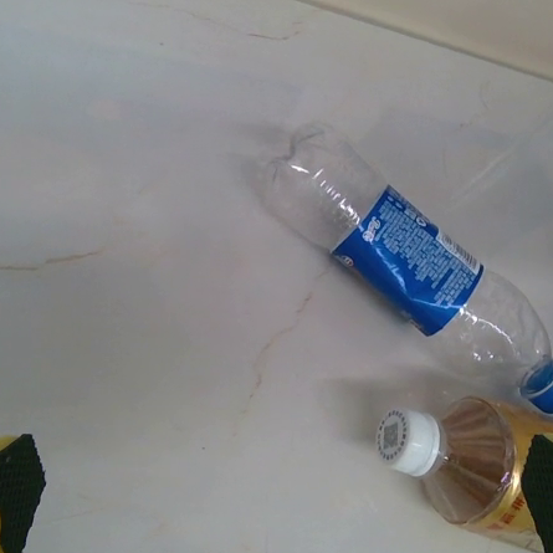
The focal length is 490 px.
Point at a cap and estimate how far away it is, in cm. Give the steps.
Location: (409, 434)
Opposite edges: (376, 435), (439, 449)
Size in pixels = sqrt((439 - 376)^2 + (449 - 435)^2) = 65 px
True size ≈ 3.2 cm
Distance from the camera = focal length * true size / size in pixels = 490 * 3.2 / 65 = 24.1 cm
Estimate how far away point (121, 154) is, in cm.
28.7
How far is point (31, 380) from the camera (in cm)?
21.2
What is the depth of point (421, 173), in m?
0.401
